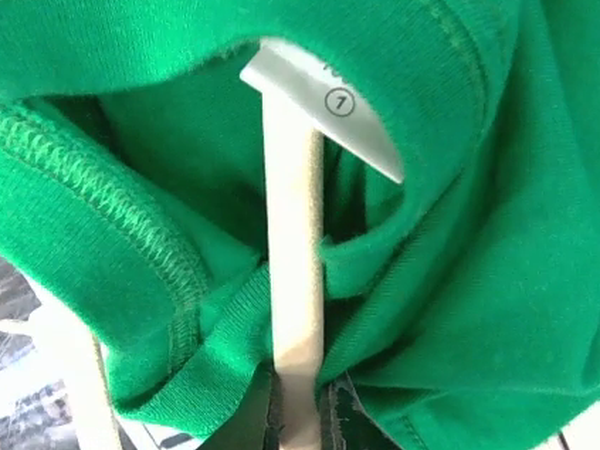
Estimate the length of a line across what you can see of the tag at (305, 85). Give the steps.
Real size ≈ 3.0 cm
Endpoints: (257, 53), (394, 145)
Size in the image = sqrt((394 - 257)^2 + (145 - 53)^2) = 165 px
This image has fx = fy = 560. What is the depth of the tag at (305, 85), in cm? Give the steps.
Depth = focal length * real size / size in the image = 560 * 3.0 / 165 = 10.2 cm
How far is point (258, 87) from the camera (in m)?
0.103
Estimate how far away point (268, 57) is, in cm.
10.0
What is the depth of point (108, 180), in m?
0.112
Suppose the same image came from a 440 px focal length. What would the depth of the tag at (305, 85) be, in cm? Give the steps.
Depth = focal length * real size / size in the image = 440 * 3.0 / 165 = 8.0 cm
